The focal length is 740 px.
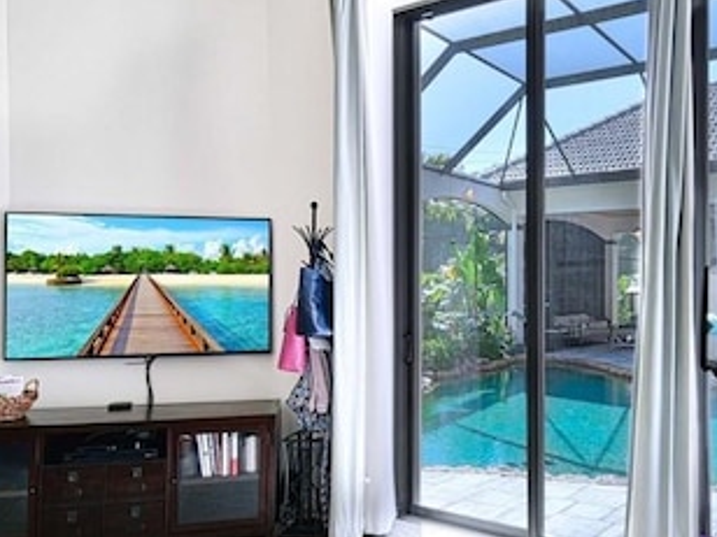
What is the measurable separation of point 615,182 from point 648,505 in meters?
1.40

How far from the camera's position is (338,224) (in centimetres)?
368

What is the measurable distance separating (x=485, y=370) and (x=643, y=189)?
1.43 meters

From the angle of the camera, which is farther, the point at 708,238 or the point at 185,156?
the point at 185,156

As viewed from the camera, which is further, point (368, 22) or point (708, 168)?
point (368, 22)

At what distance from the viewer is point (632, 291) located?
3.10 m

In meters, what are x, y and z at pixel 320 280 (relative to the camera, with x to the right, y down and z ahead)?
(-0.17, 0.06, 3.82)

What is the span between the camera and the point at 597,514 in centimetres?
328

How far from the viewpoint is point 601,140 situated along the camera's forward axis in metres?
3.23

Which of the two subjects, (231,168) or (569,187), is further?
(231,168)

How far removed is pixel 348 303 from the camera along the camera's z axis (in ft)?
12.1

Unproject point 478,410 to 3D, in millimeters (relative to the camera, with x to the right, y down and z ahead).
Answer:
(621, 720, 3746)

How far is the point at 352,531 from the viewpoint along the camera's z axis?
12.0 feet

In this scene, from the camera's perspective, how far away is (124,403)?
165 inches

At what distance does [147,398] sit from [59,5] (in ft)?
7.12

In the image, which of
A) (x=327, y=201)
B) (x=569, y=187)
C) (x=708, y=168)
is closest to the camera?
(x=708, y=168)

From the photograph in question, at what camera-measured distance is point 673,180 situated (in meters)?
2.50

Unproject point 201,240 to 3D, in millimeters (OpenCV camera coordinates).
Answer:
(-827, -157, 4251)

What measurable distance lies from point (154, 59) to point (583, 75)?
2387mm

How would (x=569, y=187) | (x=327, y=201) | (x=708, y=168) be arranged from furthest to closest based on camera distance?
(x=327, y=201)
(x=569, y=187)
(x=708, y=168)

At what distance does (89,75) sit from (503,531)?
323cm

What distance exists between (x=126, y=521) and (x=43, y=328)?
3.75 feet

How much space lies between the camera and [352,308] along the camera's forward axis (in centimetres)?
369
